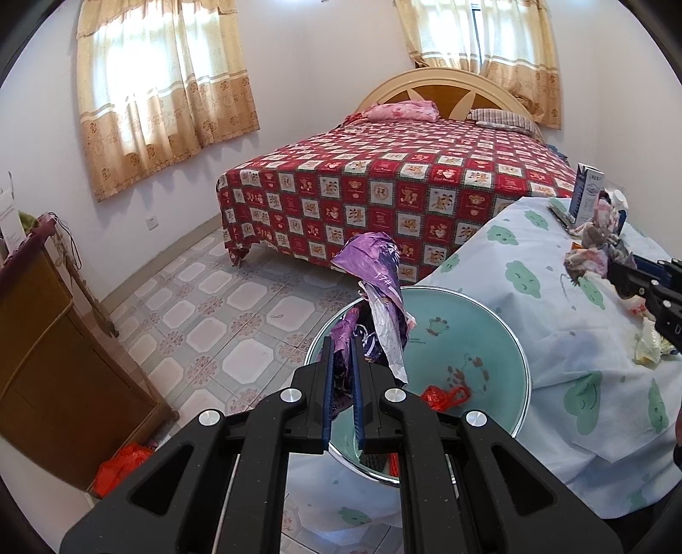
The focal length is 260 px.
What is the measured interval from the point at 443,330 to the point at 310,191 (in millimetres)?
769

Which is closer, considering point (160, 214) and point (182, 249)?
point (160, 214)

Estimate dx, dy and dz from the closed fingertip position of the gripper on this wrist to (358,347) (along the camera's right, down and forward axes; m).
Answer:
(0.008, -0.005, -0.016)

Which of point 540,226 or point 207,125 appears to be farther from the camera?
point 207,125

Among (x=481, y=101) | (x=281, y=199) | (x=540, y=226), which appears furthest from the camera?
(x=481, y=101)

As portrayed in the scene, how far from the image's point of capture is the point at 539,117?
1531mm

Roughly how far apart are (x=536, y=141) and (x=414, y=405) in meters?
2.142

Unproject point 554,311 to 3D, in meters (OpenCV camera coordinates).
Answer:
(0.238, 0.034, 0.221)

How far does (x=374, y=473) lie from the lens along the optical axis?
0.494 ft

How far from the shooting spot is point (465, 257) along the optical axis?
40.1 centimetres

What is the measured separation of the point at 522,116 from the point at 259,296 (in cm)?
239.8

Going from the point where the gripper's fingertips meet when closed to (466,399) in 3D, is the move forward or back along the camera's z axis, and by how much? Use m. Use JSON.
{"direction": "forward", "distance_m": 0.180}

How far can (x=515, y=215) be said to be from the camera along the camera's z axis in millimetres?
396

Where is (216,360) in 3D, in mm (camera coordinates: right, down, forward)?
(-531, 338, 990)

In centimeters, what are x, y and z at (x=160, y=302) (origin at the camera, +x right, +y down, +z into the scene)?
(-112.6, 13.8, 134.8)

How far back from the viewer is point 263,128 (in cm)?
215.8

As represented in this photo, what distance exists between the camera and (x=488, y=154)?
2.741 ft

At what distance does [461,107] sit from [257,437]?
9.065 feet

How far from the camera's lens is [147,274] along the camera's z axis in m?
1.585

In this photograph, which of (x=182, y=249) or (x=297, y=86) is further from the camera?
(x=297, y=86)

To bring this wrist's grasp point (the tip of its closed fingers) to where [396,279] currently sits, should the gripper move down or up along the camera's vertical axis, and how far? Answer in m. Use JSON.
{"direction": "up", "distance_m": 0.035}

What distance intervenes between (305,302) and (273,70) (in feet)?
7.854

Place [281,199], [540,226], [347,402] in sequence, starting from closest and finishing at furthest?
[347,402] < [540,226] < [281,199]

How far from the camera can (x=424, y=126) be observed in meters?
1.626

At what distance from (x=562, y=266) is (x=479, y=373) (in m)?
0.201

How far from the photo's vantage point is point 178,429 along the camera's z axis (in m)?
0.720

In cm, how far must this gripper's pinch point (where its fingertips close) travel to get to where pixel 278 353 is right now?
94.0
